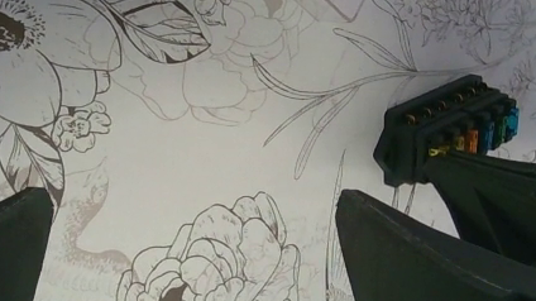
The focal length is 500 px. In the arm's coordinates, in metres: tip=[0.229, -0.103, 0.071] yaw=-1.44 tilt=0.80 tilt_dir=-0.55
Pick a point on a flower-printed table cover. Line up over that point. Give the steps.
Flower-printed table cover: pixel (54, 10)
Spot straight below the gripper: (93, 142)
Gap right in the picture ≈ -0.012 m
Gap up in the picture ≈ 0.054 m
Picture right, in the arm's axes = (cos(yaw), sin(yaw)) = (cos(-1.44), sin(-1.44)) = (0.130, -0.991)
Picture up, in the arm's axes = (-sin(yaw), cos(yaw)) = (0.991, 0.130)
Move = gap right * picture right + gap up * picture up = -0.012 * (0.130, -0.991) + 0.054 * (0.991, 0.130) = (0.052, 0.019) m
Target = tip + move = (0.229, -0.103) + (0.052, 0.019) = (0.281, -0.084) m
Length of the move = sqrt(0.052^2 + 0.019^2) = 0.055 m
Lined up before moving (within 0.02 m)? 0.055 >= 0.02, so no
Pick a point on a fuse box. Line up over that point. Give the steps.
Fuse box: pixel (465, 116)
Spot straight below the gripper: (93, 142)
Gap right in the picture ≈ 0.230 m
Gap up in the picture ≈ -0.014 m (measured parallel to the ground, though from here the point appears above the landing spot)
Picture right, in the arm's axes = (cos(yaw), sin(yaw)) = (cos(-1.44), sin(-1.44)) = (0.130, -0.991)
Picture up, in the arm's axes = (-sin(yaw), cos(yaw)) = (0.991, 0.130)
Move = gap right * picture right + gap up * picture up = 0.230 * (0.130, -0.991) + (-0.014) * (0.991, 0.130) = (0.016, -0.230) m
Target = tip + move = (0.229, -0.103) + (0.016, -0.230) = (0.245, -0.333) m
Length of the move = sqrt(0.016^2 + (-0.230)^2) = 0.231 m
Lined up before moving (within 0.02 m)? 0.231 >= 0.02, so no
